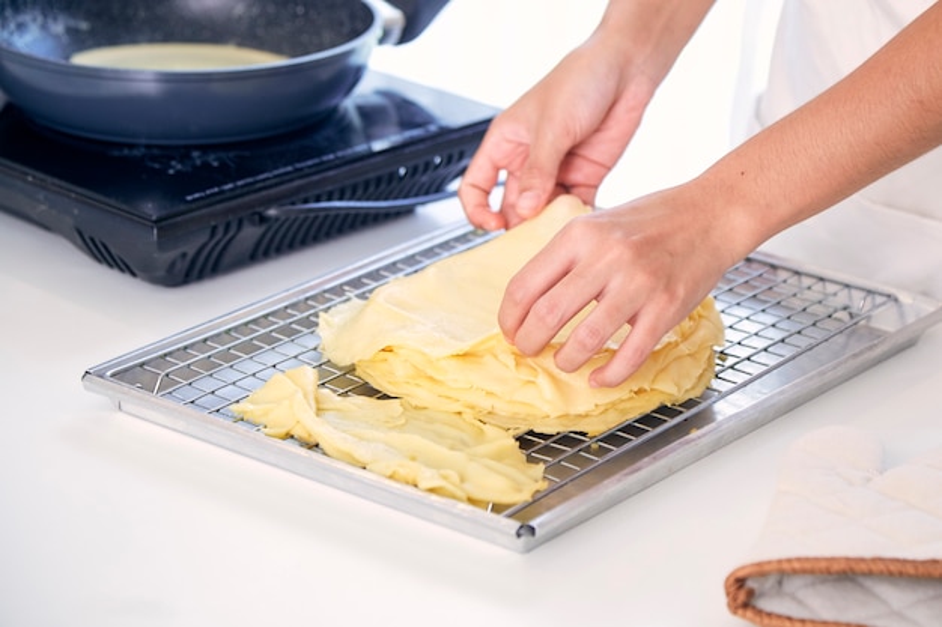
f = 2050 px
**Question:** Work out how far the thin yellow crepe at (476, 358) is from the camera's viewpoint. A rough figure will do.
**Answer:** 114 cm from the camera.

**Question:** How long is the thin yellow crepe at (476, 358) from one end to the other? A rough figure will do.
**Answer:** I make the thin yellow crepe at (476, 358) about 22 cm.

